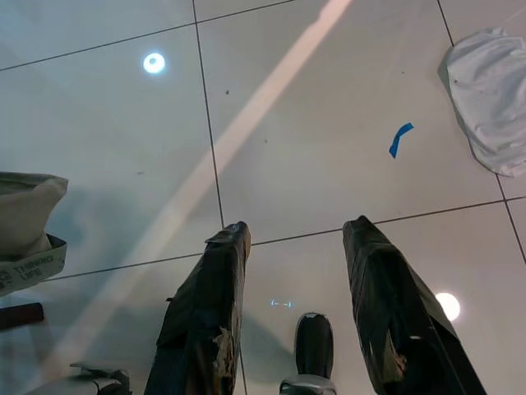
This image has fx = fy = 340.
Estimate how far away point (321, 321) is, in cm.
64.2
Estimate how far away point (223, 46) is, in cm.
80.4
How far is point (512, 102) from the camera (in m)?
0.661
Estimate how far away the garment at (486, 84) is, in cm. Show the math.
True size ≈ 29.3 cm
Edges: (486, 29), (486, 166)
Apparent size = 166 - 29 = 137 px
Depth = focal length × true size / apparent size = 340 × 29.3 / 137 = 72.7 cm
